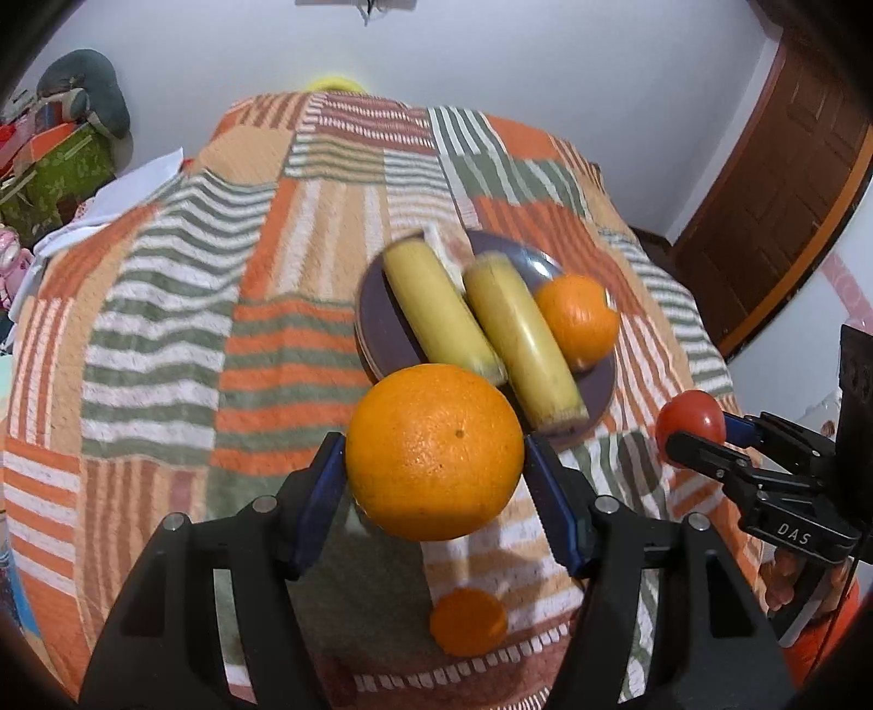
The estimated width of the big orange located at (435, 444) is 5.8 cm.
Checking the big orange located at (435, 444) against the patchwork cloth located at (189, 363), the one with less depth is the big orange.
